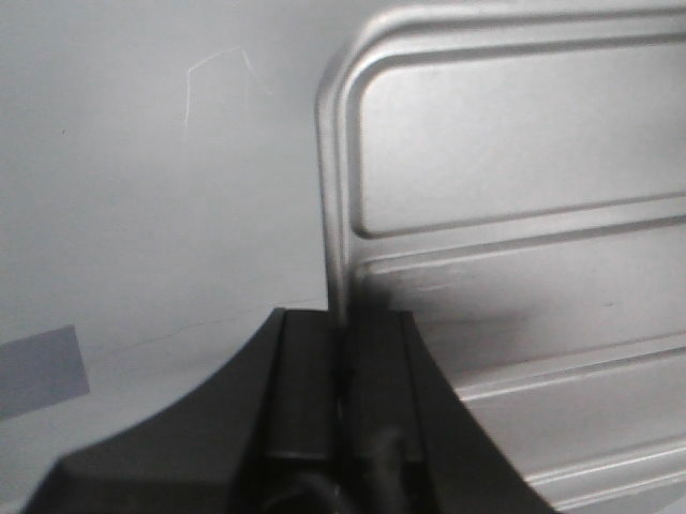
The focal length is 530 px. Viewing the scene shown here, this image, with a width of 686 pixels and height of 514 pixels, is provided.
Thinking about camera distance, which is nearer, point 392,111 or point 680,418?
point 392,111

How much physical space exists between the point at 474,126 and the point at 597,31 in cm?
3.3

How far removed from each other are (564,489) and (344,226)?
112mm

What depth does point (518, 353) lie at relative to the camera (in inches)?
5.54

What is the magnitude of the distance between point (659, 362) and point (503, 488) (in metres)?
0.112

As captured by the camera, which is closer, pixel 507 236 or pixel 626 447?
pixel 507 236

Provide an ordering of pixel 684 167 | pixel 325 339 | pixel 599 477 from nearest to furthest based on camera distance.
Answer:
pixel 325 339 → pixel 684 167 → pixel 599 477

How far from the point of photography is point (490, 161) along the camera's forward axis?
0.121 meters

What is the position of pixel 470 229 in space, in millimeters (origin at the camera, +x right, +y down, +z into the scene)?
(33, -1, 124)

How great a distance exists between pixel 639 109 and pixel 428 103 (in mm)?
52

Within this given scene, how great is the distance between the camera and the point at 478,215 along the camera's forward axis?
124 millimetres

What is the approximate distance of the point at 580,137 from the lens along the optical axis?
0.403 ft

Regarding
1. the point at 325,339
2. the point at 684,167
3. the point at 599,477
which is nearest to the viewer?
the point at 325,339

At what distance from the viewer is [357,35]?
106 millimetres

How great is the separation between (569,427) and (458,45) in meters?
0.113

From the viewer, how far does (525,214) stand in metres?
0.127

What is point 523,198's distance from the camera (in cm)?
12.5

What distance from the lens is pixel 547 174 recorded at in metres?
0.124

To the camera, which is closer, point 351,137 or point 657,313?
point 351,137

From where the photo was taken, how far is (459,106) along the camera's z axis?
11.5cm

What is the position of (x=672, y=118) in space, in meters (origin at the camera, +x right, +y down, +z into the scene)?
(0.081, -0.027, 0.126)

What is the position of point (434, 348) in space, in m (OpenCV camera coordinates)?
(0.026, 0.029, 0.133)
